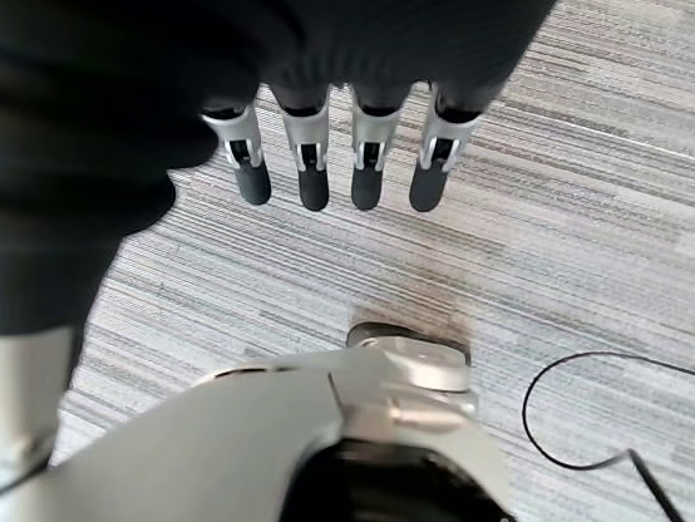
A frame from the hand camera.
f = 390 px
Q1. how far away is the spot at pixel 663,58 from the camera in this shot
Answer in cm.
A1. 53.7 centimeters

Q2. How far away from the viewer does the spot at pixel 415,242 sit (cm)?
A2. 57.0 centimeters

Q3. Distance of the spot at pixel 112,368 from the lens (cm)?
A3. 60.6 centimeters

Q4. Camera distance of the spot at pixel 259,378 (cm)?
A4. 14.5 centimeters

